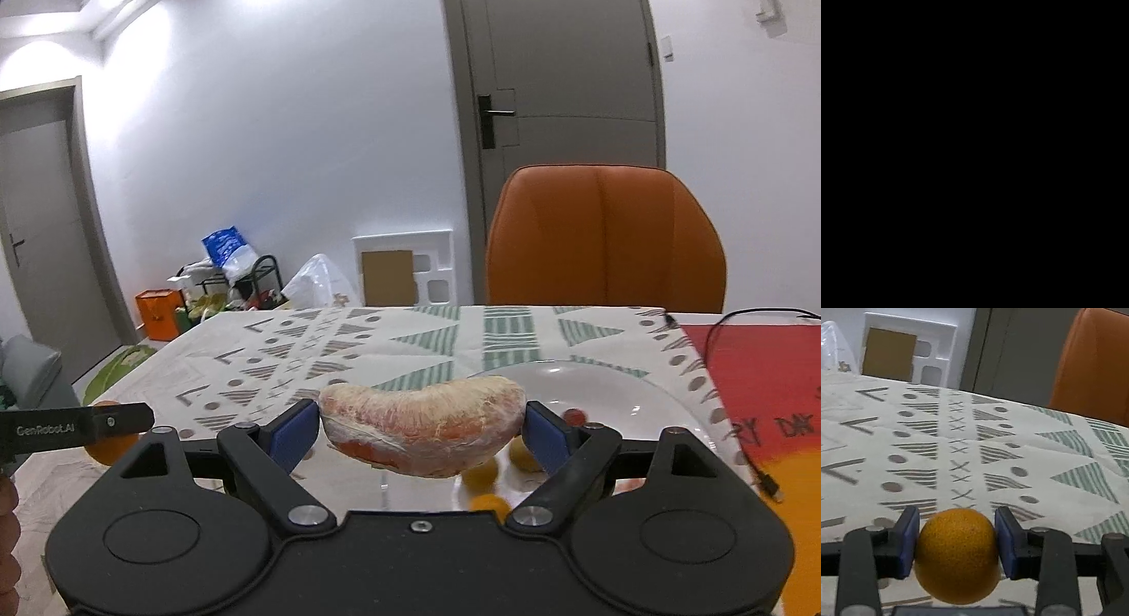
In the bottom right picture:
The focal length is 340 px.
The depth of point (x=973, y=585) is 12 cm.
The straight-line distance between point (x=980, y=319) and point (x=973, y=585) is 160 cm.
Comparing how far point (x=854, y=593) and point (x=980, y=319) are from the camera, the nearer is point (x=854, y=593).
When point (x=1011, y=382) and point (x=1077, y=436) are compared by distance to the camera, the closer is point (x=1077, y=436).
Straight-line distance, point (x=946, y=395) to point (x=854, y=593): 42 cm.
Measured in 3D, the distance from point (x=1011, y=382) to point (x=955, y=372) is 30 cm.
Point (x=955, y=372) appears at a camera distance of 170 cm.
